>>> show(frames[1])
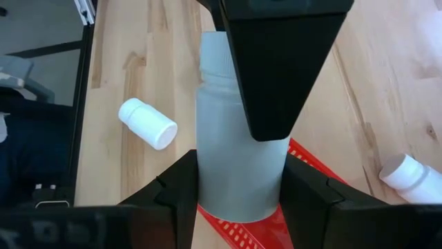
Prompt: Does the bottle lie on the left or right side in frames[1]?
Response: Right.

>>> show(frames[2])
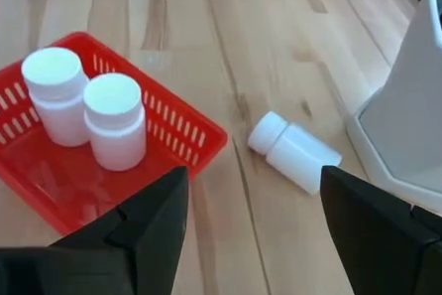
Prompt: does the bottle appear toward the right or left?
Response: Left.

